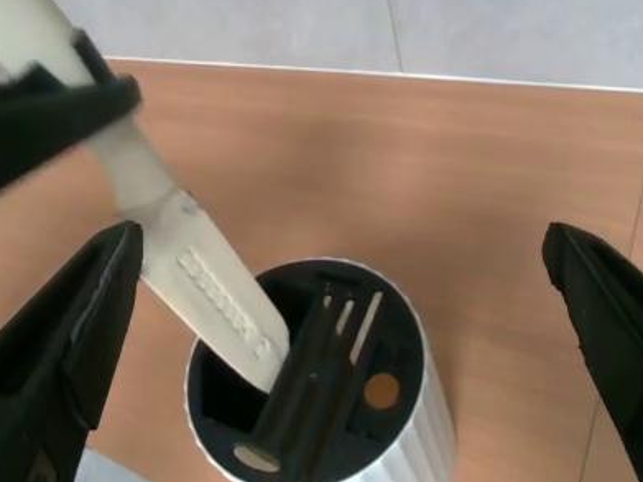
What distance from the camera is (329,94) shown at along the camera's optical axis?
0.813m

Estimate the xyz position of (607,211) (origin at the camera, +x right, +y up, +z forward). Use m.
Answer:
(0.296, 0.030, 0.563)

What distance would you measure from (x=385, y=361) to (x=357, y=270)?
0.064 meters

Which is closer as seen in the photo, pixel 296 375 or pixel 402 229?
pixel 296 375

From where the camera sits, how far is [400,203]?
2.112 ft

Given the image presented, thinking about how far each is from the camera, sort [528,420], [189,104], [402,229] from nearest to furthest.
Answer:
[528,420], [402,229], [189,104]

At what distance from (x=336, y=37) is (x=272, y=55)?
131mm

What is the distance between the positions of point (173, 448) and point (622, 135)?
0.592m

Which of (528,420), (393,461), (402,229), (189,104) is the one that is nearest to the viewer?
(393,461)

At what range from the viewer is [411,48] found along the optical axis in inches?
30.18

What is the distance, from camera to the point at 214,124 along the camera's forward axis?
83.7 centimetres

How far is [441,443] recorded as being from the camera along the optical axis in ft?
1.195

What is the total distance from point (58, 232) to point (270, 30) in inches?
17.55

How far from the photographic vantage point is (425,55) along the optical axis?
30.11 inches

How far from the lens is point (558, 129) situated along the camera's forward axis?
0.650 meters

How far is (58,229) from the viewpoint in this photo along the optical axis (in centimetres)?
77.4

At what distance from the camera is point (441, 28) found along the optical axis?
720 mm

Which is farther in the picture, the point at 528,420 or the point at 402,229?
the point at 402,229

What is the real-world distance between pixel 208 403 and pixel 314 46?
664mm

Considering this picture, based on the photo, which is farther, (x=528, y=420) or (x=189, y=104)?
(x=189, y=104)

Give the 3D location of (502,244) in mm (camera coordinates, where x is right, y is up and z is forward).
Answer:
(189, -4, 568)

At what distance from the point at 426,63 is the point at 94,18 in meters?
0.642

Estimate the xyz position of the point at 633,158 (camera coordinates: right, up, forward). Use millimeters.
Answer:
(342, 90, 597)
